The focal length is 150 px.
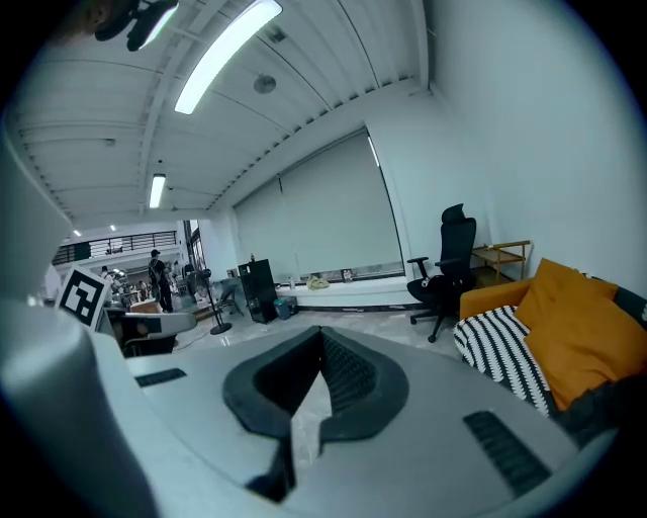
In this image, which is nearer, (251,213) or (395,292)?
(395,292)

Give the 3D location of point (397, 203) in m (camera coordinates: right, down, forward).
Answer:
(0.886, -0.591, 1.632)

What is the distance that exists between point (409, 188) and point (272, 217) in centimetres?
239.0

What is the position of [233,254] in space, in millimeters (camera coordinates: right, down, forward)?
(-2223, 4, 3493)

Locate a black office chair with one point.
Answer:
(450, 258)

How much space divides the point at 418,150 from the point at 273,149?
7.396 ft

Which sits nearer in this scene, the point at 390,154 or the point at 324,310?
the point at 390,154

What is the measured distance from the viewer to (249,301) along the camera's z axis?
2.424 meters

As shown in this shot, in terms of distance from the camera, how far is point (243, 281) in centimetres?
240.6

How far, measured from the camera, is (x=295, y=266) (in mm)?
2771

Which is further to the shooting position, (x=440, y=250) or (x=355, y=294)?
(x=355, y=294)

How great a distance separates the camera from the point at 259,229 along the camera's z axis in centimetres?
311.9

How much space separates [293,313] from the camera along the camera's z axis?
2518 mm

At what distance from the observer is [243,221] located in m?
3.381

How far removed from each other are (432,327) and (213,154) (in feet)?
12.306

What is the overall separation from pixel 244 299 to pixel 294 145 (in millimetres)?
3359

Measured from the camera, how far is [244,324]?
242.5cm

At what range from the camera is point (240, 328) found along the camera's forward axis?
2271 mm
